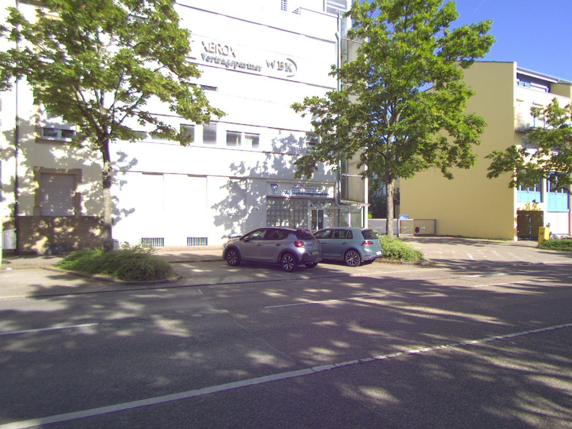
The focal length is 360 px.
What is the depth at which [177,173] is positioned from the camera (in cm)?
1934

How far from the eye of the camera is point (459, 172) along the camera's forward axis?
114ft

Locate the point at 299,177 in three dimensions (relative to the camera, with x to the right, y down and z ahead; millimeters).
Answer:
(835, -2176, 22138)

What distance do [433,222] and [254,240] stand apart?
2964 centimetres

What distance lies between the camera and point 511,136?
99.1ft

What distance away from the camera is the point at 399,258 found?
14.9m

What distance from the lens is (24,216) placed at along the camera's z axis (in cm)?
1654

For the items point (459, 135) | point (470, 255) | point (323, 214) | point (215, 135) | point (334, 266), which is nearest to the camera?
point (334, 266)

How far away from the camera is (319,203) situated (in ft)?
74.7

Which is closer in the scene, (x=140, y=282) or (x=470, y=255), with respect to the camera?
(x=140, y=282)

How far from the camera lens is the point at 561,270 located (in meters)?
12.2

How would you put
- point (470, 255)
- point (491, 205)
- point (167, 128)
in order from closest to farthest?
point (167, 128), point (470, 255), point (491, 205)

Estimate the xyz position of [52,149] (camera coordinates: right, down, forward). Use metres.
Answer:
(-10.73, -2.87, 17.03)

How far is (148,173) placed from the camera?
62.0 ft

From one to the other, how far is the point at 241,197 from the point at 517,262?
13.8 m

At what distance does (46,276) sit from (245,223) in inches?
445

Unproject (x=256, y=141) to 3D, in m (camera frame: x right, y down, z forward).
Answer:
(-1.68, -4.07, 21.15)

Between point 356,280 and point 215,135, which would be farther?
point 215,135

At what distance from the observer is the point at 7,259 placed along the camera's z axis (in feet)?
46.2

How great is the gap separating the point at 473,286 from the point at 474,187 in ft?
91.1

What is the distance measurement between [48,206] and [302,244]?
12.5 metres

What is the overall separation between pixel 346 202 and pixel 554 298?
52.1 ft

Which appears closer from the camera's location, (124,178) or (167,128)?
(167,128)
